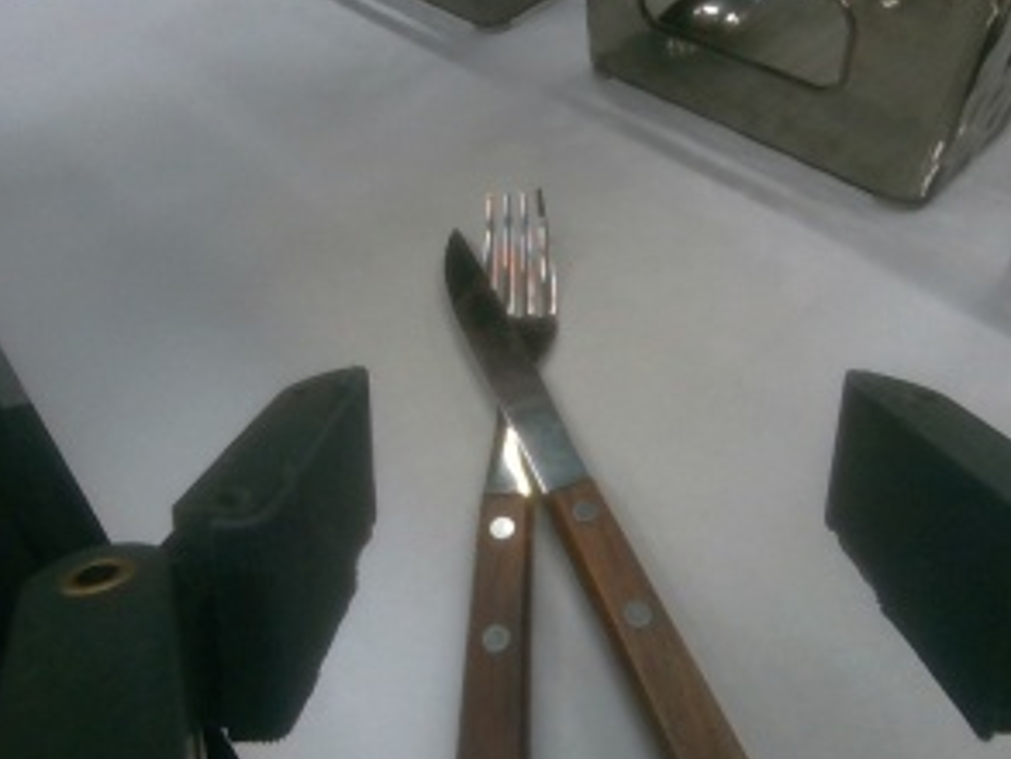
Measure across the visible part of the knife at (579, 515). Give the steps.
Actual span ≈ 1.3 cm
Edge pixels: (556, 527), (606, 502)
Apparent span = √((606 - 556)² + (527 - 502)²) = 56 px
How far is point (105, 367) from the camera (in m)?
0.241
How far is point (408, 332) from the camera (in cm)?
23.6
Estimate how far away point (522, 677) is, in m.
0.158
